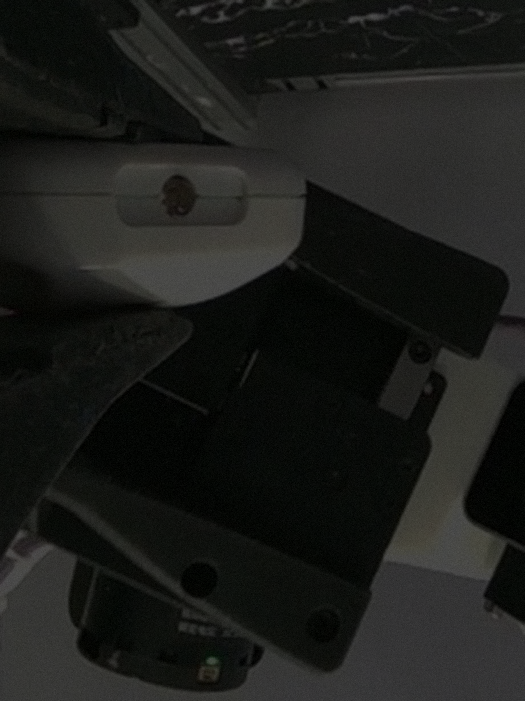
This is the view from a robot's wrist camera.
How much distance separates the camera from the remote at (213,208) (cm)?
Its depth is about 11.9 centimeters.
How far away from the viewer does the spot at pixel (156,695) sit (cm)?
Roughly 78.7 centimeters.
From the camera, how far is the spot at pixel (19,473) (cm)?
Around 8.1 centimeters.
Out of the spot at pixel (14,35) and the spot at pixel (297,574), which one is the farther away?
Looks like the spot at pixel (297,574).
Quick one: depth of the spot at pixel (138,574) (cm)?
It's about 22.6 centimeters away.
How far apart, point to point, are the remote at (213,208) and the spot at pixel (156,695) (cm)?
Roughly 72.7 centimeters.
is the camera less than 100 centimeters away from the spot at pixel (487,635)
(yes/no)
yes
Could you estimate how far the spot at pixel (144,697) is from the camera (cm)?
I'd estimate 79.1 centimeters.
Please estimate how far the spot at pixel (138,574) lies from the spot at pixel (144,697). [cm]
About 60.7 centimeters.
